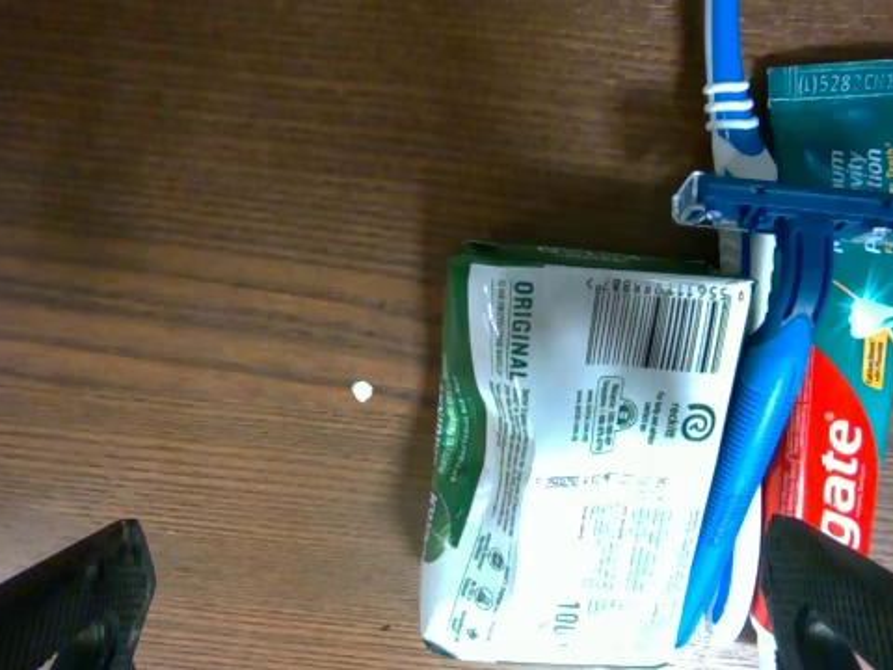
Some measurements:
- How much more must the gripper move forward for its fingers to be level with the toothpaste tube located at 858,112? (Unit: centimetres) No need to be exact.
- 5 cm
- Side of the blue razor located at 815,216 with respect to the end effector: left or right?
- right
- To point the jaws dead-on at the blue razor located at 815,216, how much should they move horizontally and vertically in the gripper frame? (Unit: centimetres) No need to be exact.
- 7 cm right / 5 cm up
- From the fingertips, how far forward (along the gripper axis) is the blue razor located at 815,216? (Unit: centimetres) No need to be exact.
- 4 cm
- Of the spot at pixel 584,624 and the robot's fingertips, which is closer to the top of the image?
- the robot's fingertips
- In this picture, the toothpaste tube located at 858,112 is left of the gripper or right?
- right
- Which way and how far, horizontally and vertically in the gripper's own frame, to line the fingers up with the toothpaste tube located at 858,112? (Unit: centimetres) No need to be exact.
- 8 cm right / 6 cm up
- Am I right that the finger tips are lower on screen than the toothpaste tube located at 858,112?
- yes
